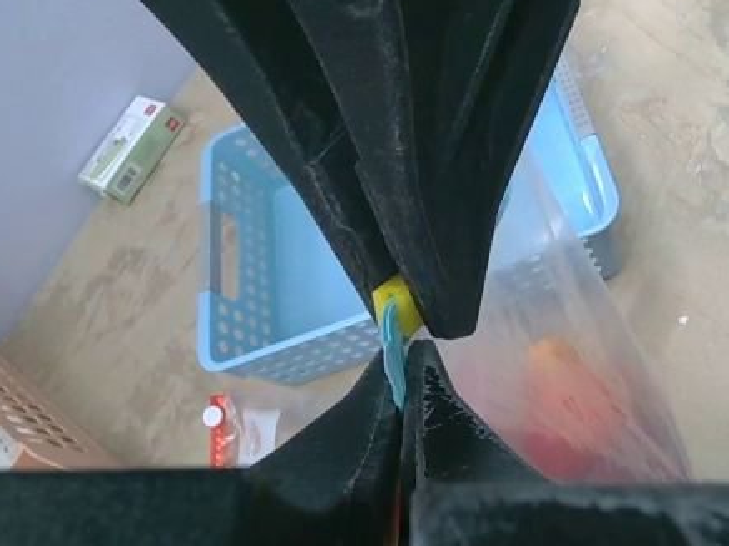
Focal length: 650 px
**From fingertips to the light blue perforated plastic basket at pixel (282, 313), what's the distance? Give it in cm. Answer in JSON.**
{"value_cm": 40.3}

